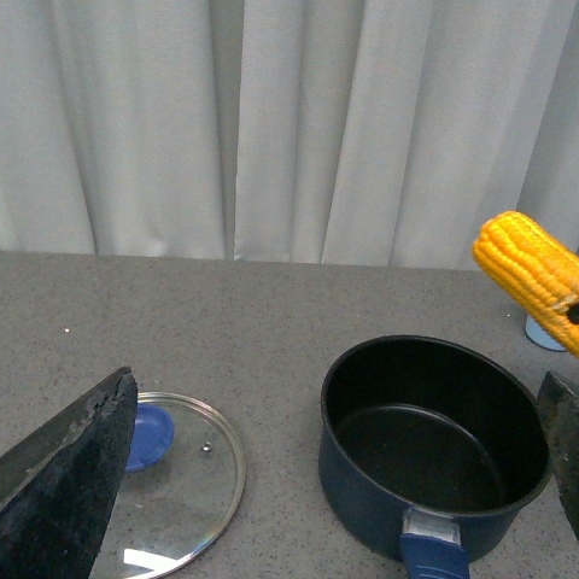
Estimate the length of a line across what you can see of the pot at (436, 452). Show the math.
Actual span ≈ 16.0 cm
Edges: (329, 369), (511, 520)
Span in pixels = √((511 - 329)² + (520 - 369)²) = 236 px
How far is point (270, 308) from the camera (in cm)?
60.1
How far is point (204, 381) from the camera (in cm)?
48.7
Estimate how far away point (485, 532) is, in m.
0.307
